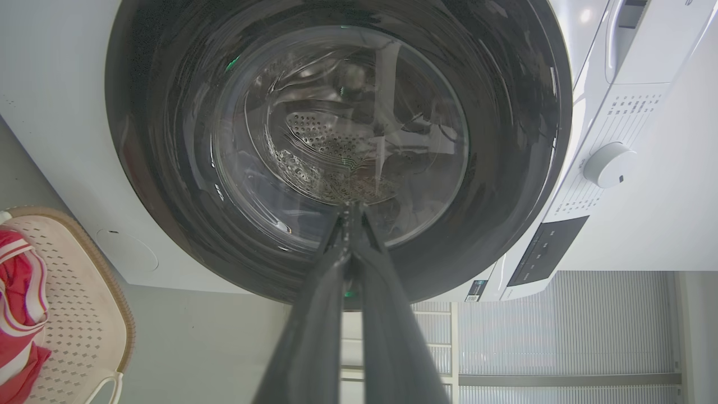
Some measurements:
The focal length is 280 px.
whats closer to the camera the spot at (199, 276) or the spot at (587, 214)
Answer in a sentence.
Comparing the spot at (199, 276) and the spot at (587, 214), the smaller distance from the camera belongs to the spot at (587, 214).
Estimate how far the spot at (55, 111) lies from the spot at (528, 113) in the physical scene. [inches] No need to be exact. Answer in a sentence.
In the real scene, the spot at (528, 113) and the spot at (55, 111) are separated by 23 in, point to point.
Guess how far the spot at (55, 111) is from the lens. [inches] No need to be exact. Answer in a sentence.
Measured from the camera, the spot at (55, 111) is 14 in away.
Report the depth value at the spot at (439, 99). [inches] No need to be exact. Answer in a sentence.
The camera is separated from the spot at (439, 99) by 12 in.
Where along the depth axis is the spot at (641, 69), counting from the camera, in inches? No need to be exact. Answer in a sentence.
The distance from the camera to the spot at (641, 69) is 11 in.
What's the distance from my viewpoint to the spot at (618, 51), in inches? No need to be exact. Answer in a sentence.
The camera's distance to the spot at (618, 51) comes out to 11 in.
